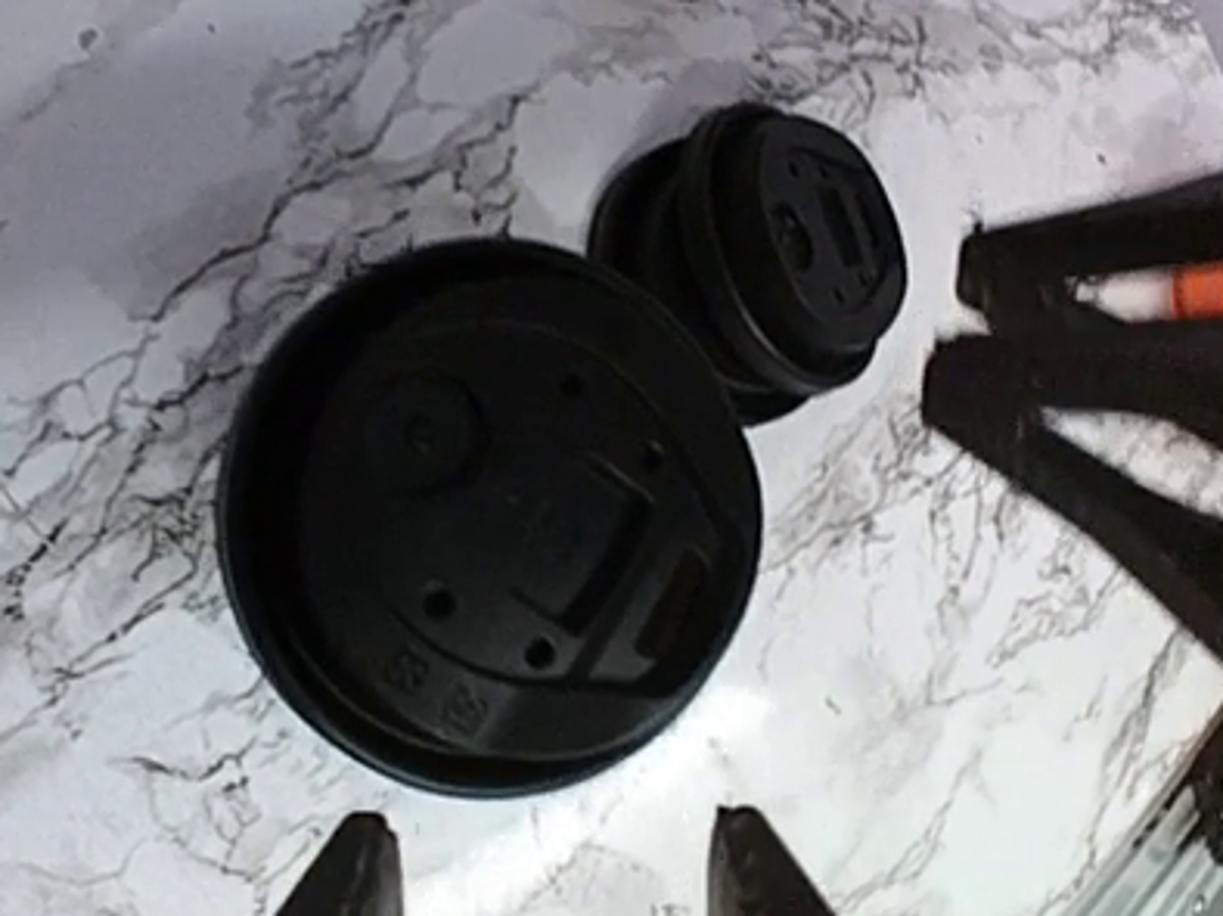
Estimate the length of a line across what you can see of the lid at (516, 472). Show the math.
Physical size ≈ 8.1 cm
Opposite edges: (338, 740), (636, 293)
Apparent size = sqrt((636 - 338)^2 + (740 - 293)^2) = 537 px
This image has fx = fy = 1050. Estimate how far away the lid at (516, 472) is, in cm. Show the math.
Depth = focal length * physical size / apparent size = 1050 * 8.1 / 537 = 15.8 cm
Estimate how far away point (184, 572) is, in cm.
23.9
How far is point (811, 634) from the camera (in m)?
0.305
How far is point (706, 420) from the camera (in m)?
0.162
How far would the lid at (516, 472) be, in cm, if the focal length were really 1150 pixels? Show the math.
Depth = focal length * physical size / apparent size = 1150 * 8.1 / 537 = 17.3 cm
